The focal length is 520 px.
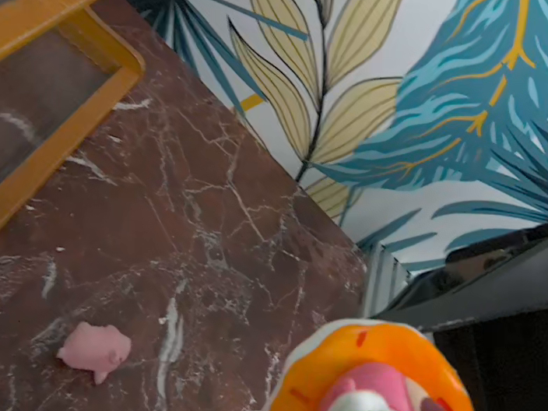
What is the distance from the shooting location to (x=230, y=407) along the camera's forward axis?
1.508 feet

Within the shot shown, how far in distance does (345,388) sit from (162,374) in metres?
0.35

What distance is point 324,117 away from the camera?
30.19 inches

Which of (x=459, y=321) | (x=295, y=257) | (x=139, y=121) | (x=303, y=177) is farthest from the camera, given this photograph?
(x=303, y=177)

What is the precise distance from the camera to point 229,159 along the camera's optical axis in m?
0.69

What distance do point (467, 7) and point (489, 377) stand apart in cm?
56.2

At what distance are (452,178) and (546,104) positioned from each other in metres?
0.15

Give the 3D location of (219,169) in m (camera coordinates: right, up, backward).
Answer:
(-0.064, 0.041, -0.656)

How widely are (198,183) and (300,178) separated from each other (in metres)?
0.25

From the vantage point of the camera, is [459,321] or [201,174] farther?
[201,174]

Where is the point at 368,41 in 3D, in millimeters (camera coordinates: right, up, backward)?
(130, 205, -701)

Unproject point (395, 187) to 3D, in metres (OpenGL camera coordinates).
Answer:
(0.187, 0.025, -0.782)

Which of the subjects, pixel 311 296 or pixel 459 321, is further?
pixel 311 296

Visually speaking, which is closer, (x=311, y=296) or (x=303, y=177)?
(x=311, y=296)

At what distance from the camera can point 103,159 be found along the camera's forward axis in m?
0.53

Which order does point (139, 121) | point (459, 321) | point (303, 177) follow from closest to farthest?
point (459, 321) → point (139, 121) → point (303, 177)

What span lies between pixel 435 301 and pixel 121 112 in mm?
499

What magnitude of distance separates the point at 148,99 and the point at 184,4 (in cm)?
19.1

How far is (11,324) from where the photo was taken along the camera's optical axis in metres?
0.38

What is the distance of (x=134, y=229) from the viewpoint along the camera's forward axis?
1.659ft

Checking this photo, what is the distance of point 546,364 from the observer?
17.9 cm

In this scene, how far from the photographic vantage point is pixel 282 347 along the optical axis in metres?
0.55

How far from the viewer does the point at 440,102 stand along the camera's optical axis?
0.71m
